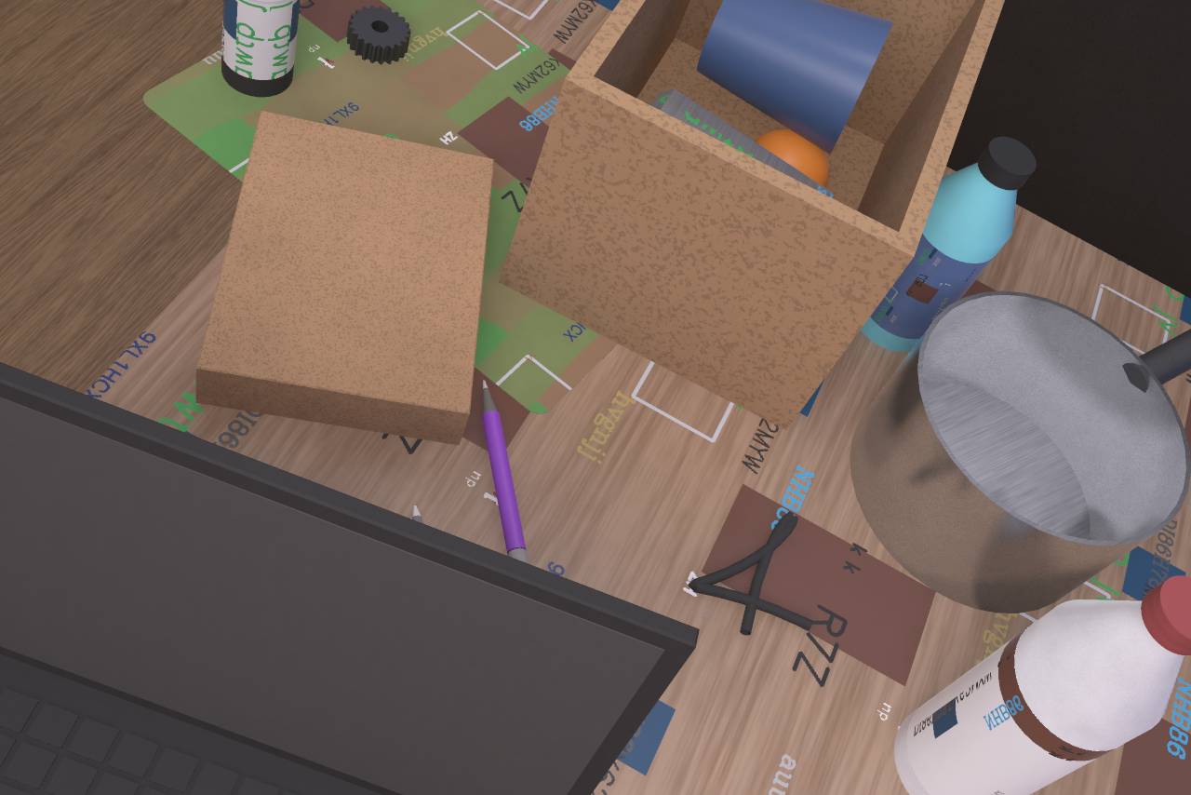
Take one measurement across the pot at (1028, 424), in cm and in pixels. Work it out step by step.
True size ≈ 19.1 cm
Opposite edges: (988, 610), (1055, 302)
Apparent size = √((1055 − 988)² + (610 − 302)²) = 315 px
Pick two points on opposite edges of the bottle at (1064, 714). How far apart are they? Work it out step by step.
True size ≈ 6.3 cm
Opposite edges: (1020, 633), (1090, 760)
Apparent size = √((1090 − 1020)² + (760 − 633)²) = 145 px
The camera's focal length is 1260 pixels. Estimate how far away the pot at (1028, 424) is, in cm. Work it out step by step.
Depth = focal length × true size ÷ apparent size = 1260 × 19.1 ÷ 315 = 76.4 cm
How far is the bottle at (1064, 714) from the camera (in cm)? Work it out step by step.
Depth = focal length × true size ÷ apparent size = 1260 × 6.3 ÷ 145 = 54.7 cm
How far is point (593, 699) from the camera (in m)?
0.484
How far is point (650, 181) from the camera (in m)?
0.674
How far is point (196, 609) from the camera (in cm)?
50.4
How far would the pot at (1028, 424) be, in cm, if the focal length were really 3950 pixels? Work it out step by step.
Depth = focal length × true size ÷ apparent size = 3950 × 19.1 ÷ 315 = 239.5 cm
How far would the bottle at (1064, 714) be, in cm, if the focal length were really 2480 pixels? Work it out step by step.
Depth = focal length × true size ÷ apparent size = 2480 × 6.3 ÷ 145 = 107.8 cm
